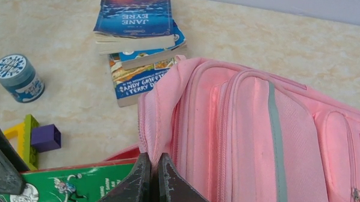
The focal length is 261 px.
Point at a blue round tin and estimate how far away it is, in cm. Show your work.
Pixel: (19, 77)
Endpoints: (5, 88), (34, 67)
Span in the image = √((34 - 5)² + (88 - 67)²) = 36 px
True span ≈ 6.2 cm
Distance = focal length · true span / span in the image = 261 · 6.2 / 36 = 45.0 cm
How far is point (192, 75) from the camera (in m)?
0.20
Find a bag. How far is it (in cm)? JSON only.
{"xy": [269, 144], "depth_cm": 21.7}
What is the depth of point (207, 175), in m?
0.17
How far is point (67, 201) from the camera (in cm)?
21.5
